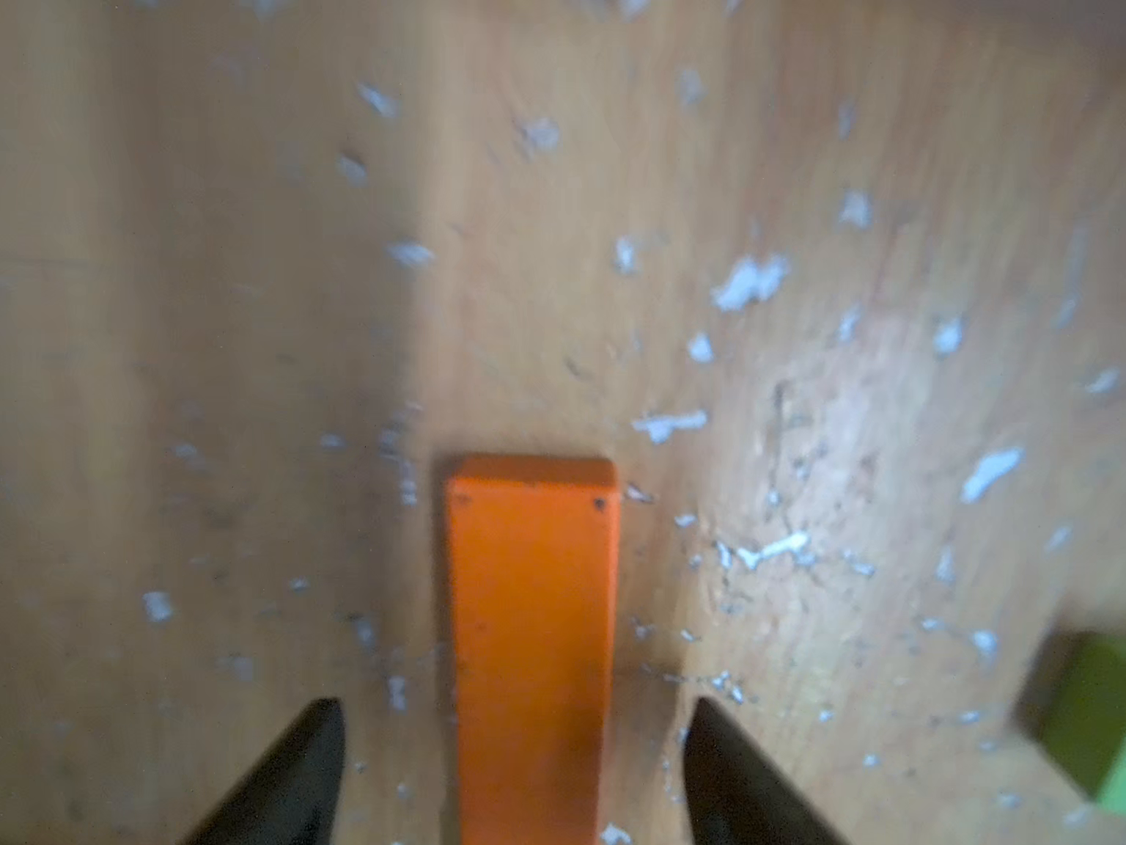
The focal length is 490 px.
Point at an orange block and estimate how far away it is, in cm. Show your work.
Pixel: (533, 511)
Endpoints: (457, 668), (611, 668)
Size in pixels = 611 − 457 = 154 px
True size ≈ 2.8 cm
Depth = focal length × true size / size in pixels = 490 × 2.8 / 154 = 8.9 cm
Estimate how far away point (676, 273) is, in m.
0.081
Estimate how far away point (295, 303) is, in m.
0.092
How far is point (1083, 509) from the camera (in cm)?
8.1
